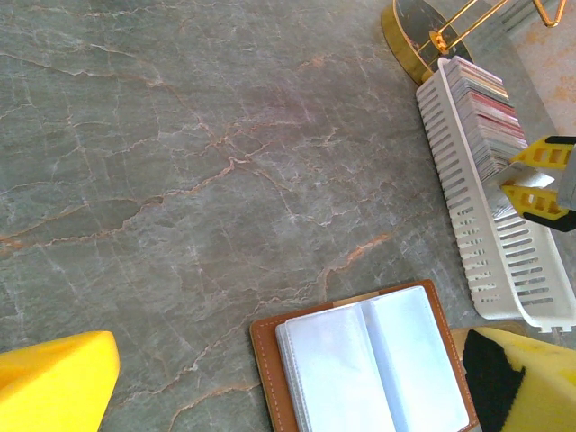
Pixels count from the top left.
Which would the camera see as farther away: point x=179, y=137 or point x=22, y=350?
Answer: point x=179, y=137
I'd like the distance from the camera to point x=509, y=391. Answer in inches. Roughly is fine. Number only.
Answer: 3
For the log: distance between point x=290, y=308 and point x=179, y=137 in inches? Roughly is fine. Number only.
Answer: 5
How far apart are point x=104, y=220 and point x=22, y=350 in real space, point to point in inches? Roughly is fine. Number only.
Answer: 4
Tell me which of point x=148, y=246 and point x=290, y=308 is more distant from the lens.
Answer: point x=290, y=308
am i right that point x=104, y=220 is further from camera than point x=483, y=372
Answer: yes
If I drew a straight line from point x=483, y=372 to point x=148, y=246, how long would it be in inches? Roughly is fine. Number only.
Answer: 6
